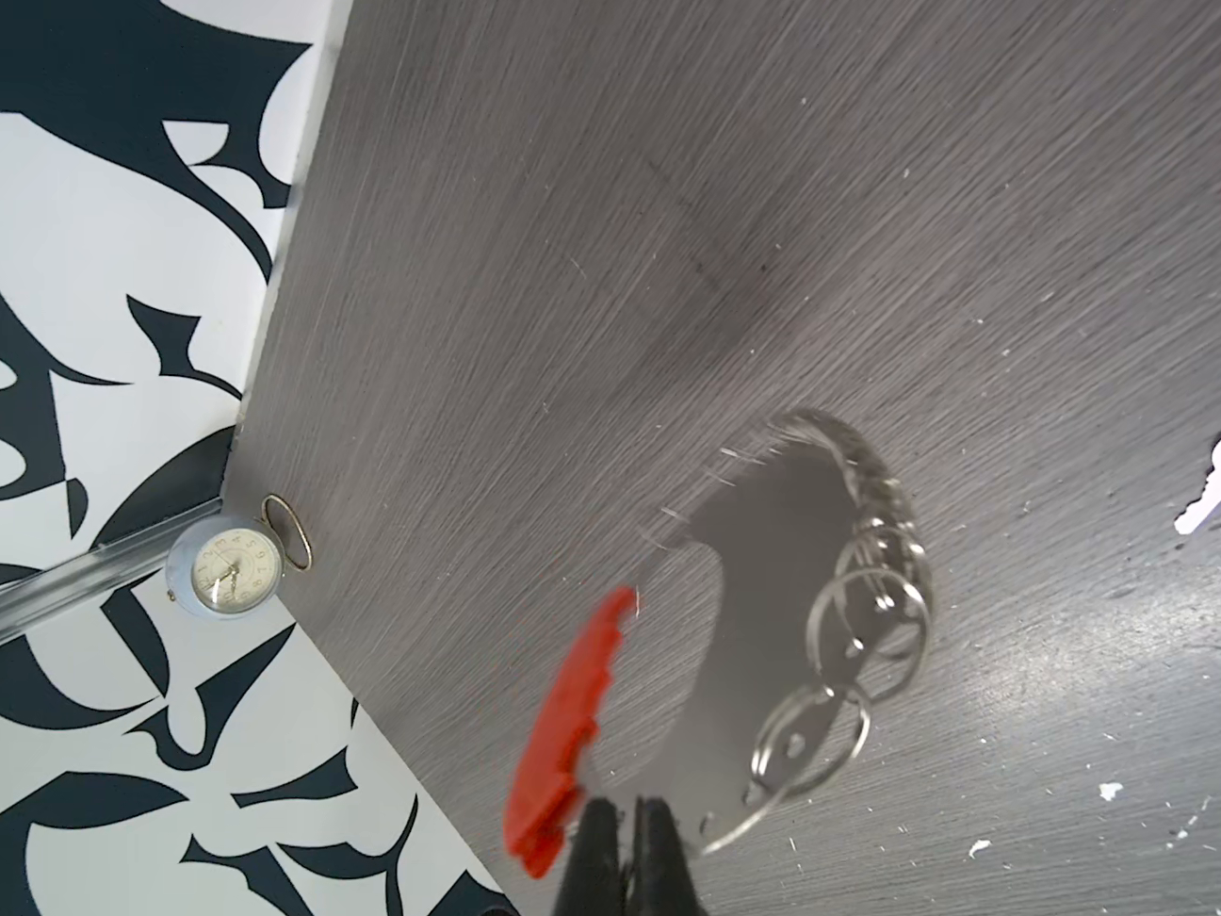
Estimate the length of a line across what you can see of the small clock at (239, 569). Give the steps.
Physical size ≈ 8.7 cm
Endpoints: (220, 514), (254, 611)
Apparent size = √((254 - 220)² + (611 - 514)²) = 103 px
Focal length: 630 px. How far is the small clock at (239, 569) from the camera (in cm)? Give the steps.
Depth = focal length · physical size / apparent size = 630 · 8.7 / 103 = 53.2 cm
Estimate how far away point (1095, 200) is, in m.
0.21
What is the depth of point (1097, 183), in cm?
20.5
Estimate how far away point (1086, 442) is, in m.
0.23
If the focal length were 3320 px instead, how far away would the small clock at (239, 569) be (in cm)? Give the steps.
Depth = focal length · physical size / apparent size = 3320 · 8.7 / 103 = 280.4 cm
